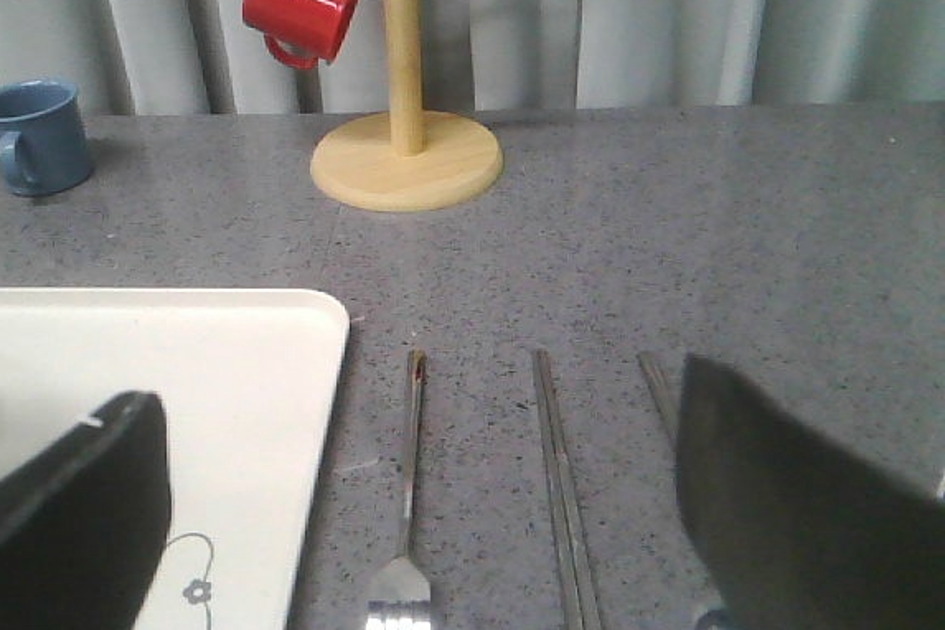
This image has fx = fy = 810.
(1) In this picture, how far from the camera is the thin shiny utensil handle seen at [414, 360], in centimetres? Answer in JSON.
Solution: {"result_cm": 43.9}
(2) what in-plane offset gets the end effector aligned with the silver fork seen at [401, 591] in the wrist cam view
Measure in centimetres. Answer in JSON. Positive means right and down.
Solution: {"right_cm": -0.8, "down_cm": 18.3}
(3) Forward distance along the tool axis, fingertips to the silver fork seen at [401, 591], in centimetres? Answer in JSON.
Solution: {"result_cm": 15.8}
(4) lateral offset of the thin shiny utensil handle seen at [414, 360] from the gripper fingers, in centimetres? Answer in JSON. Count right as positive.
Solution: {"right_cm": -0.4}
